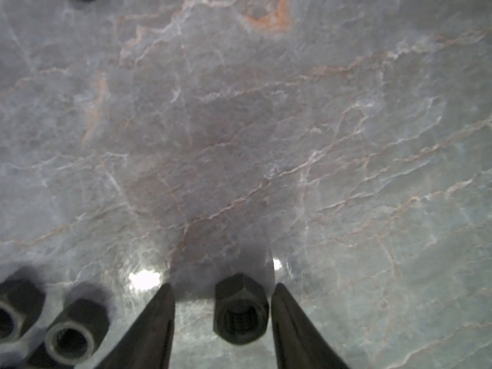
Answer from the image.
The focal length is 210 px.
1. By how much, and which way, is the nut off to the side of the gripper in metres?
0.009 metres to the right
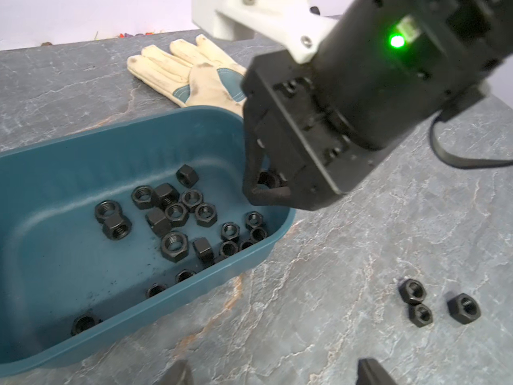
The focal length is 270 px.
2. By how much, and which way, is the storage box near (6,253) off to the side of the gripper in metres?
0.222 metres to the left
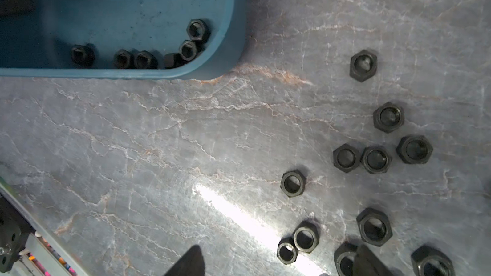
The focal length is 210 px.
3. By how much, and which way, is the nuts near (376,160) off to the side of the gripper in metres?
0.082 metres to the right
